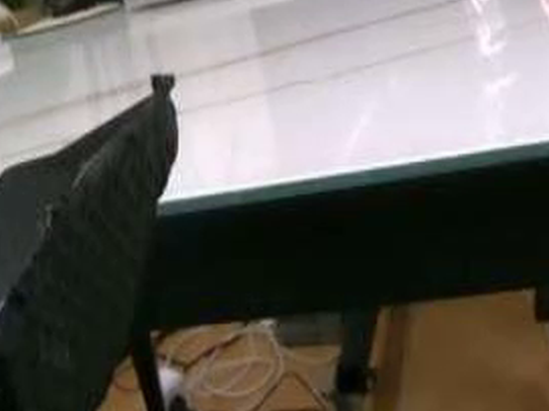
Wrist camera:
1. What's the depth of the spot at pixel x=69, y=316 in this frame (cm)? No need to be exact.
The spot at pixel x=69, y=316 sits about 9 cm away.
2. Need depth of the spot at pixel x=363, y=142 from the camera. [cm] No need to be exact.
24 cm from the camera.
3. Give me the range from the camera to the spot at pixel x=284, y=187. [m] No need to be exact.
I'd estimate 0.23 m.
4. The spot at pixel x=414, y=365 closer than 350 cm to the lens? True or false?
true
